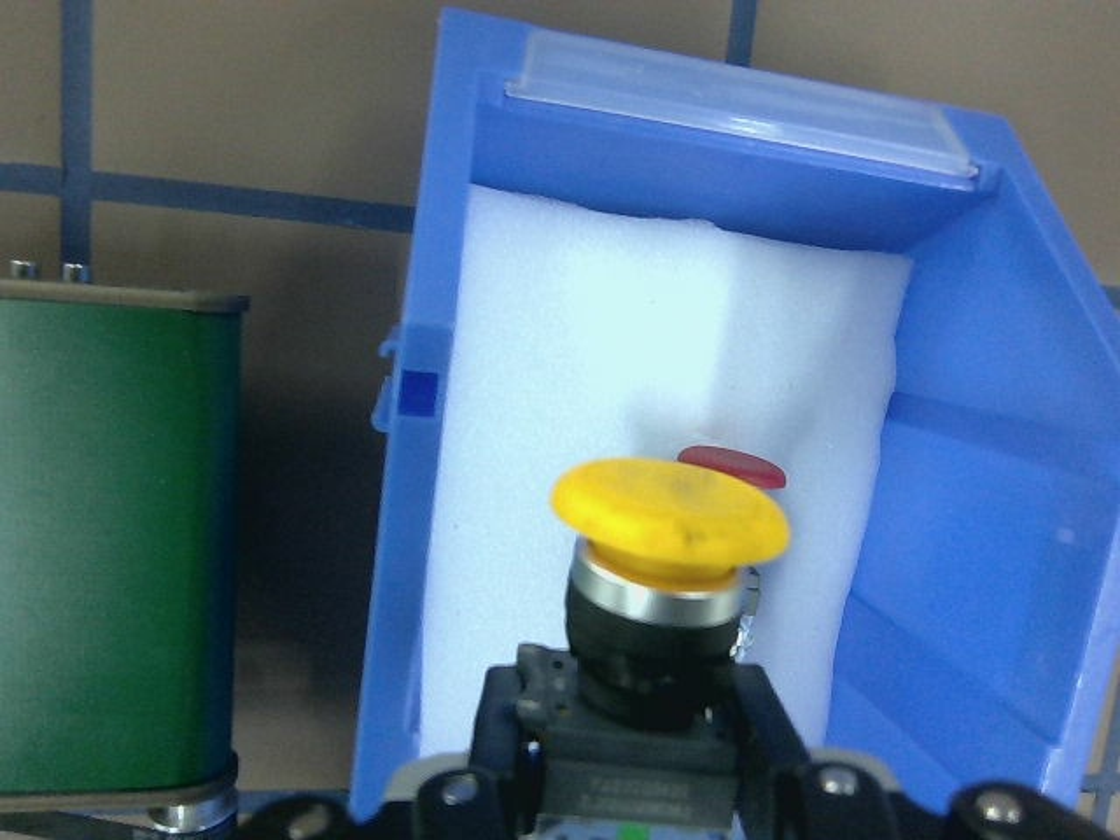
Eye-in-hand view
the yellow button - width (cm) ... 4
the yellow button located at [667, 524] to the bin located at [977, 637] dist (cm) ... 18
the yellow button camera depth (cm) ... 14
